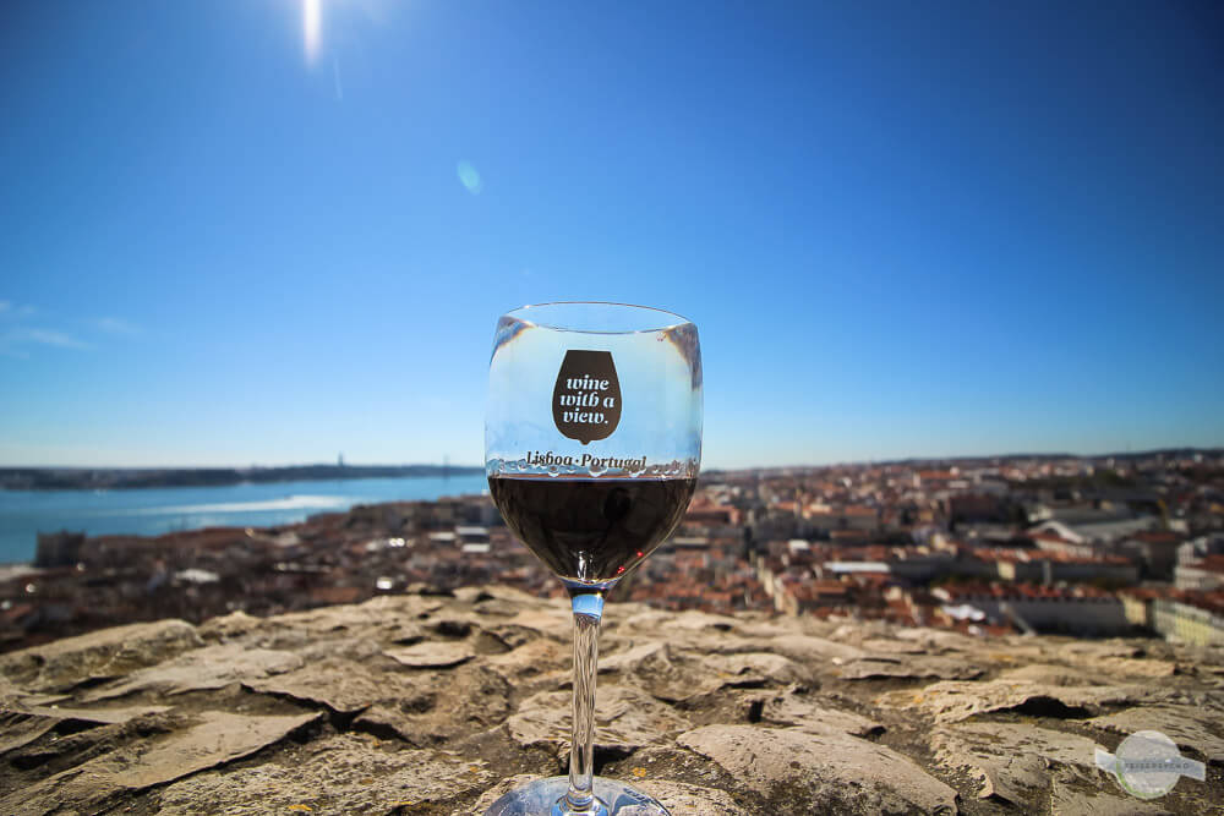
Looking through the camera, the logo printed on glass is about 252 mm away.
From the image, the width of the logo printed on glass is estimated at 25 mm.
